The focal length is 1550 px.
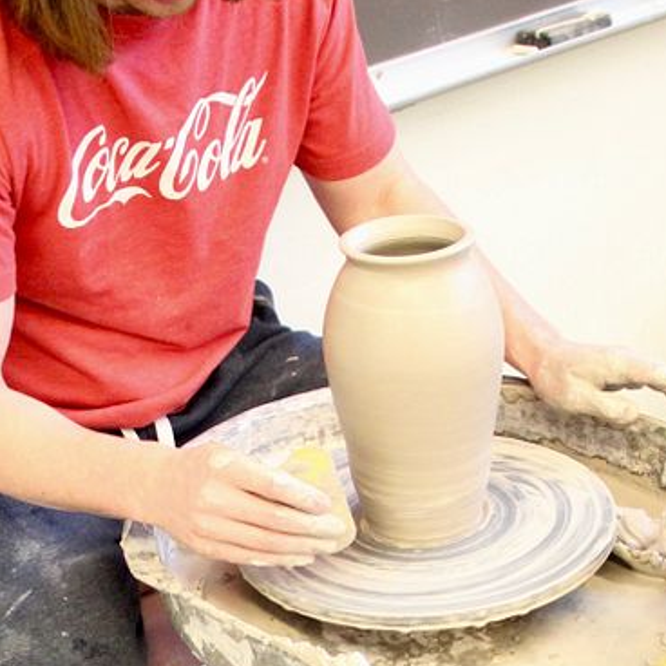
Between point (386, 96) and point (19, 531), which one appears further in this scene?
point (386, 96)

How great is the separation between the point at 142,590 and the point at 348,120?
0.51 m

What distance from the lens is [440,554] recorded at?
3.90 feet

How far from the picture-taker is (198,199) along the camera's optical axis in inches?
55.5

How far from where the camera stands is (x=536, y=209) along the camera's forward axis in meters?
2.19

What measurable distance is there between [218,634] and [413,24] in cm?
104

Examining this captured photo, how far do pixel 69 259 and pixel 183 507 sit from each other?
0.35m

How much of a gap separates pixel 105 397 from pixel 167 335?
82mm

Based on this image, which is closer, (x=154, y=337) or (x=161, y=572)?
(x=161, y=572)

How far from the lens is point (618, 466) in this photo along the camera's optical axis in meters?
1.33

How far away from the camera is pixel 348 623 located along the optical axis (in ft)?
3.65

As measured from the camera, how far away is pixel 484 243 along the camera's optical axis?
214 centimetres

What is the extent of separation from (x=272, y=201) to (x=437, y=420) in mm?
410

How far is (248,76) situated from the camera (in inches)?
56.6

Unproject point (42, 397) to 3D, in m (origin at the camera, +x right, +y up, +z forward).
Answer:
(-0.27, -0.06, 1.43)

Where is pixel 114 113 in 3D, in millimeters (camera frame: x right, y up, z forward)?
(-189, 191, 1342)

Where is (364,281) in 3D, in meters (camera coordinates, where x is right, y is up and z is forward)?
(0.02, 0.04, 1.15)

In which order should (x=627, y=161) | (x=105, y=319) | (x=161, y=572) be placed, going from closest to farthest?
(x=161, y=572) < (x=105, y=319) < (x=627, y=161)

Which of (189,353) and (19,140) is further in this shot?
(189,353)

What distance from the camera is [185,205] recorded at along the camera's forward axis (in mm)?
1402

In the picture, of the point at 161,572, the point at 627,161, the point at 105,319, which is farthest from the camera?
the point at 627,161

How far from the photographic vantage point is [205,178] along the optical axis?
1.41 meters

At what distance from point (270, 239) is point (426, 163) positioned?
0.85 ft
